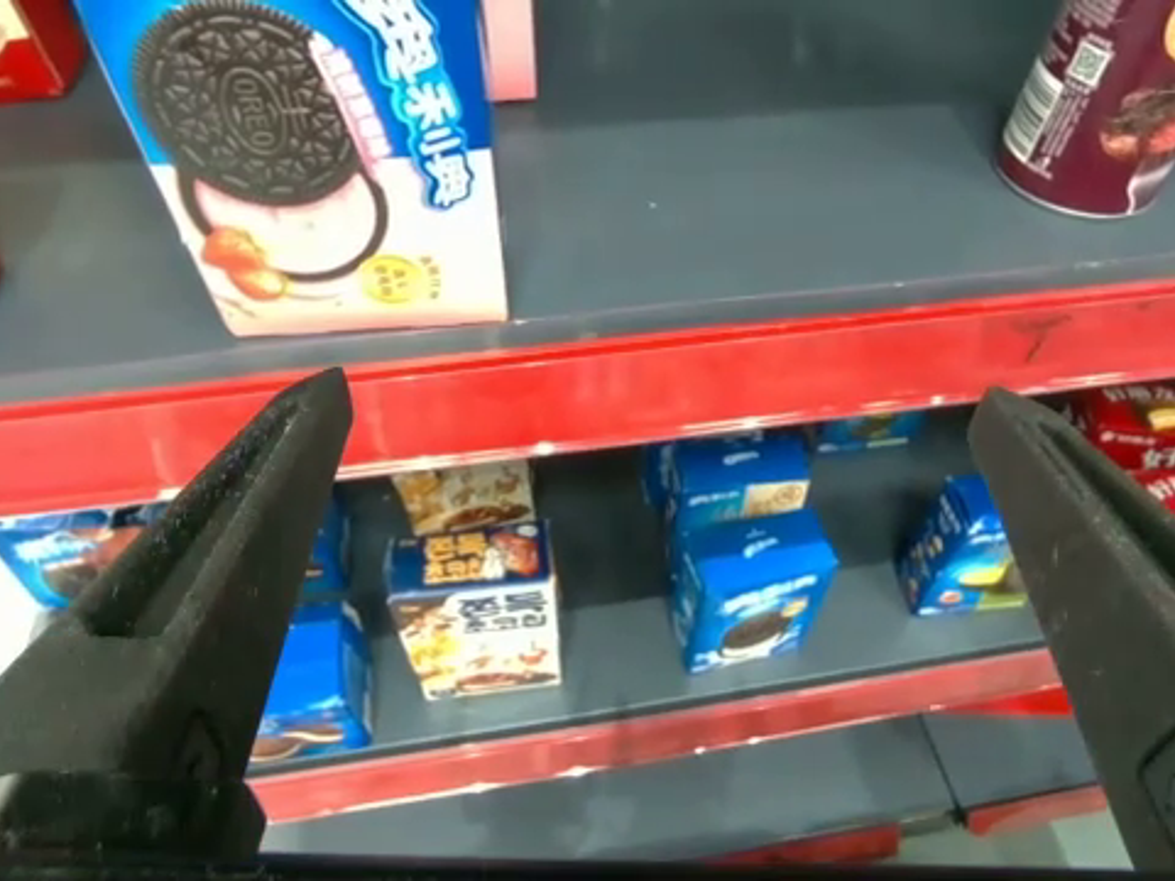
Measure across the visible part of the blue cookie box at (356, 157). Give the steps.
True size ≈ 9.6 cm
Edge pixels: (150, 170), (490, 150)
Size in the image = √((490 − 150)² + (170 − 150)²) = 341 px
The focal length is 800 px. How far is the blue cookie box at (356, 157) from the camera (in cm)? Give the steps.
Distance from the camera = focal length × true size ÷ size in the image = 800 × 9.6 ÷ 341 = 22.5 cm
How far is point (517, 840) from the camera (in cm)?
90.3
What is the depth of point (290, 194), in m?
0.235
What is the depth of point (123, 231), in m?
0.303
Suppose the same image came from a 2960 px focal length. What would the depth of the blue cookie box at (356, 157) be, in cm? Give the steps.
Distance from the camera = focal length × true size ÷ size in the image = 2960 × 9.6 ÷ 341 = 83.3 cm
